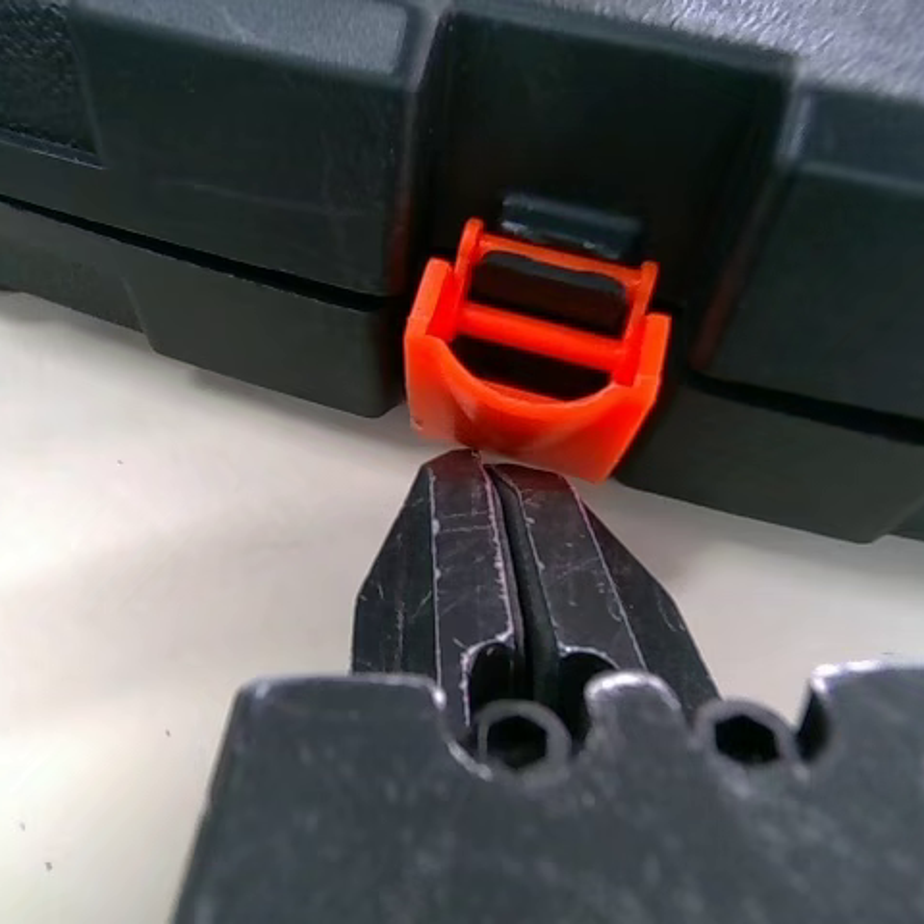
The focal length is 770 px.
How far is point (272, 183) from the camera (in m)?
0.08
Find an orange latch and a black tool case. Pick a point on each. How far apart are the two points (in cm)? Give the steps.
Orange latch: at (503, 409), depth ≈ 7.9 cm
Black tool case: at (230, 178), depth ≈ 8.1 cm
Gap in the image plane ≈ 3.8 cm
Depth gap = 8.1 - 7.9 = 0.2 cm
Distance = √(gap in the image plane² + depth gap²) = √(3.8² + 0.2²) = 3.8 cm
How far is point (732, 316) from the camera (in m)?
0.08
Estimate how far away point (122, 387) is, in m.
0.12
